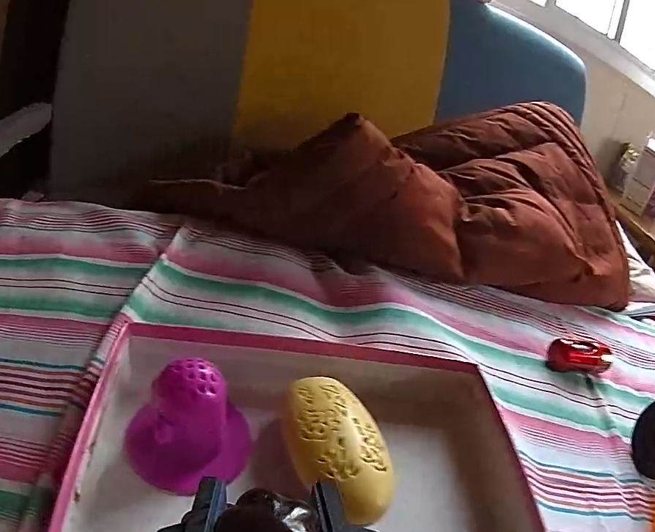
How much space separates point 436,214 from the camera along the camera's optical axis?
0.355 metres

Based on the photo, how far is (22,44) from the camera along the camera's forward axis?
740 millimetres

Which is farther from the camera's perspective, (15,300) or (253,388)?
(15,300)

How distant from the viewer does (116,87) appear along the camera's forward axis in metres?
0.769

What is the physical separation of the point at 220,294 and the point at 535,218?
29.8 cm

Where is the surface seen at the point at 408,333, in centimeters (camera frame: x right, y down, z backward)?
(5.2, 4.2, -28.4)

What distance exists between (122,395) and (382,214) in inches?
8.87

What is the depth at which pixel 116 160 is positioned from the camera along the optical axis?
0.820 m

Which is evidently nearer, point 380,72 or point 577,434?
point 577,434

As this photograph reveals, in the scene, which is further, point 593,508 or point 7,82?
point 7,82

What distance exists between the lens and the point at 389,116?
2.795 ft

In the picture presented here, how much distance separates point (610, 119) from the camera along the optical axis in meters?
1.189

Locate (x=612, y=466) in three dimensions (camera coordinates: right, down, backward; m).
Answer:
(0.203, 0.121, -0.244)

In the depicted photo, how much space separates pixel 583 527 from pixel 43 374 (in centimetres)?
30.9

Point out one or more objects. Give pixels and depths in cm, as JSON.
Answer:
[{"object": "pink-rimmed white tray", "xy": [505, 440], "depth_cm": 19.3}]

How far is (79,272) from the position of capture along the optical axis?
275mm

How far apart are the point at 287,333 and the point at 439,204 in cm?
17.7

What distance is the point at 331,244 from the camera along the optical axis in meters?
0.355
